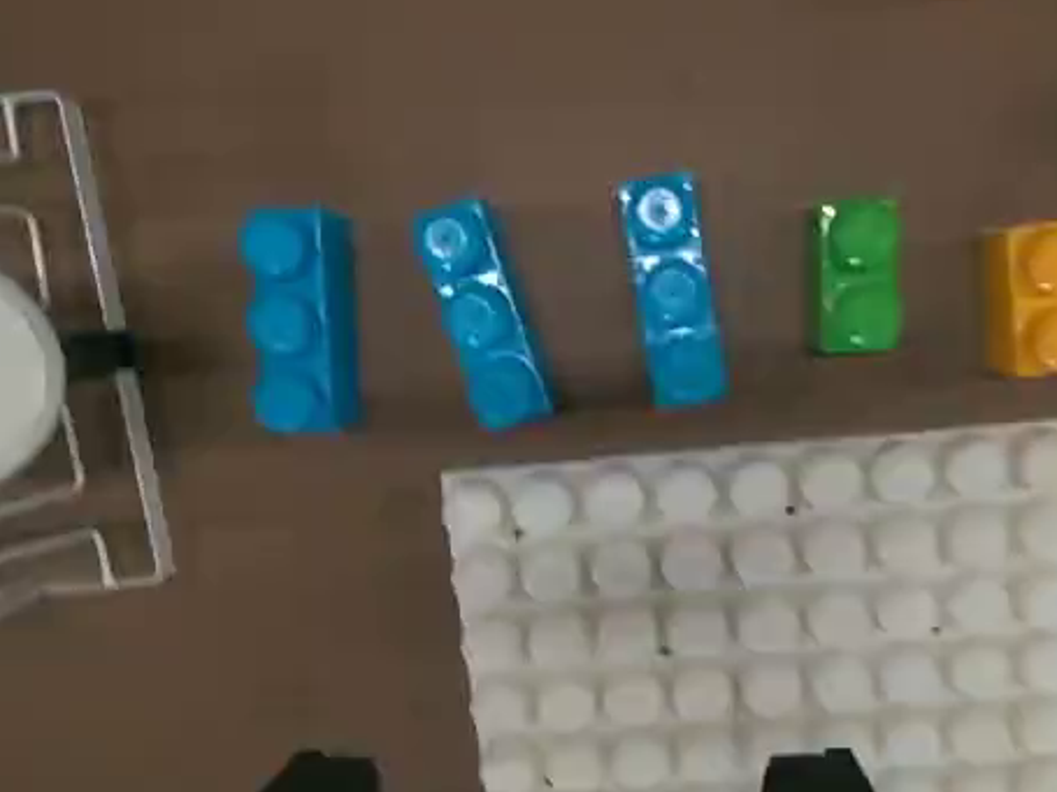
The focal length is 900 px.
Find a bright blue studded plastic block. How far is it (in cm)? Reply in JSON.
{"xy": [293, 247], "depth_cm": 36.6}
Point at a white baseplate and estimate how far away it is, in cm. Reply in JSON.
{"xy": [1016, 612], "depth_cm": 40.4}
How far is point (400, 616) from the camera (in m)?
0.448
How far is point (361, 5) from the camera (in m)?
0.394
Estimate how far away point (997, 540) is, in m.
0.393
